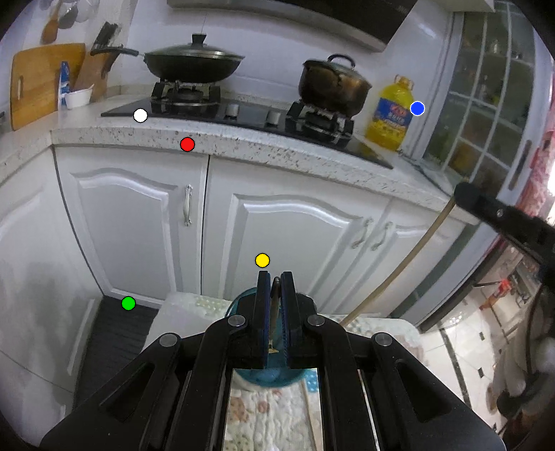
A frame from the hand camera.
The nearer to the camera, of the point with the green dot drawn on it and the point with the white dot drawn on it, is the point with the white dot drawn on it.
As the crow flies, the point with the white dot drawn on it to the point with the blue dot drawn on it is 1.19 metres.
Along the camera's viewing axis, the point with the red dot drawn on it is 0.36 metres out.
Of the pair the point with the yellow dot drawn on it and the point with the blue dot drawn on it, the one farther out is the point with the blue dot drawn on it.
